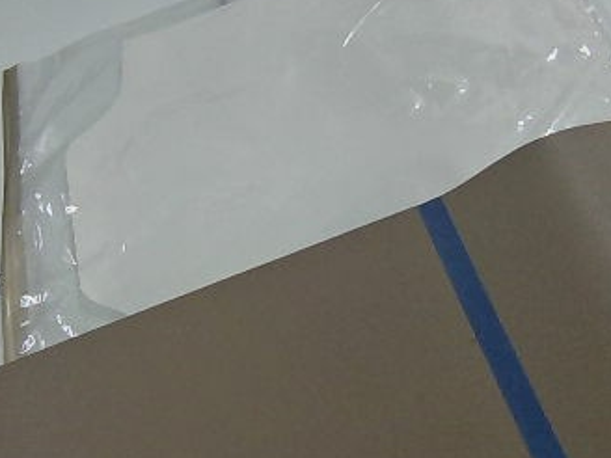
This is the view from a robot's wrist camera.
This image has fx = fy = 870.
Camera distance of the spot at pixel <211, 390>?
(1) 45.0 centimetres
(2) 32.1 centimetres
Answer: 2
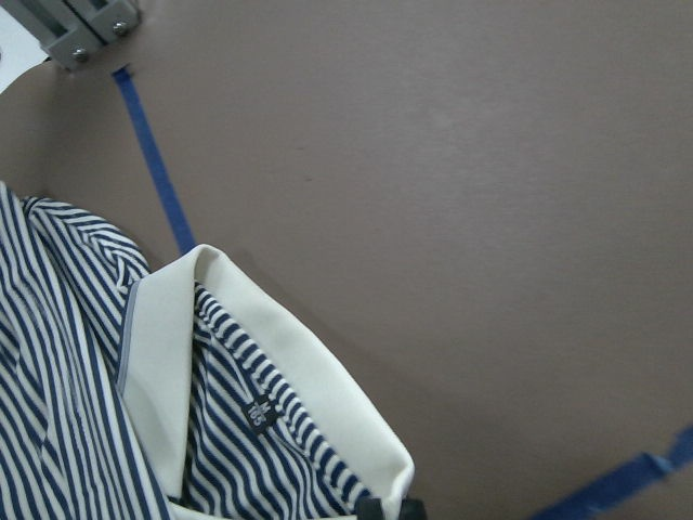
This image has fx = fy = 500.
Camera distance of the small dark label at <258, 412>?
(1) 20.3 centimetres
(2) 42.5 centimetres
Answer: 1
